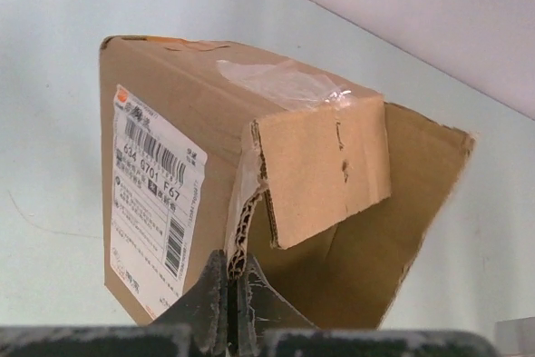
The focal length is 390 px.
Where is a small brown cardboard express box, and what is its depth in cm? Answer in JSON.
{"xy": [265, 161], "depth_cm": 13.7}
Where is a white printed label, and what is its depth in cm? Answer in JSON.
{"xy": [159, 167], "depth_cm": 17.2}
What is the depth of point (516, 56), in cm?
61.9
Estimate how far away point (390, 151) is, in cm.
19.1
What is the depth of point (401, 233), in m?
0.20
